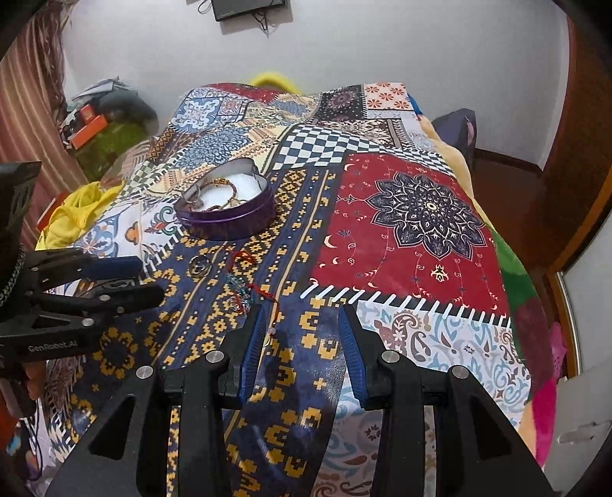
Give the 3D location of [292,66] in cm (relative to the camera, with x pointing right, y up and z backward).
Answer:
(-6.5, 103.3, -106.5)

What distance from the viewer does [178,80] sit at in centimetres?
110.7

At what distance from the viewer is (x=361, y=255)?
6.78 inches

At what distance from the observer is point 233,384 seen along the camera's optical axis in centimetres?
6.6

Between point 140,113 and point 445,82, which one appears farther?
point 140,113

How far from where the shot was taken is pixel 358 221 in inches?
7.80

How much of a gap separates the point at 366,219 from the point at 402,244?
0.131 ft

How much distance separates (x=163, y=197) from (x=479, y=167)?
1.737m

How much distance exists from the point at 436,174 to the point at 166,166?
1.291 feet

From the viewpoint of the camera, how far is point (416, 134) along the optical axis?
1.395 ft

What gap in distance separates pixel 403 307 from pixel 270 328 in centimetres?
8.4

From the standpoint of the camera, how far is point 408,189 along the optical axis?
0.217 m

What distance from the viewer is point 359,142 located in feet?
1.021

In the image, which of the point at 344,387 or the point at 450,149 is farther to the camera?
the point at 450,149

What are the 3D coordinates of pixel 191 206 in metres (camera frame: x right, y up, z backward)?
(-0.117, 0.044, -0.224)

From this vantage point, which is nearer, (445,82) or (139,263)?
(139,263)

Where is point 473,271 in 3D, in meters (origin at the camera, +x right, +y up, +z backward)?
(0.130, -0.017, -0.150)

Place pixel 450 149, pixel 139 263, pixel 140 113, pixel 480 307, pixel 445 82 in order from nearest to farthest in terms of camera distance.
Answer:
1. pixel 480 307
2. pixel 139 263
3. pixel 450 149
4. pixel 445 82
5. pixel 140 113

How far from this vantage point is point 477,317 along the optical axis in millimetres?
124

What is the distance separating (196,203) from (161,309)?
112mm

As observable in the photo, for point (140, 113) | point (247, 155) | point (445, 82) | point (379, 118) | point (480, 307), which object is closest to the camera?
point (480, 307)

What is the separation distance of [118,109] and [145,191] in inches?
61.16

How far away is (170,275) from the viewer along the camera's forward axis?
7.43 inches
